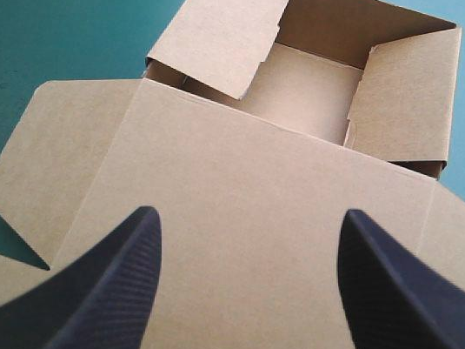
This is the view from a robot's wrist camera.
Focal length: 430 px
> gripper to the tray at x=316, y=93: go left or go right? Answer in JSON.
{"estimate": "right"}
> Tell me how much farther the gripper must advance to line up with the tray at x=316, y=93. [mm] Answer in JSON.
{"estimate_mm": 374}
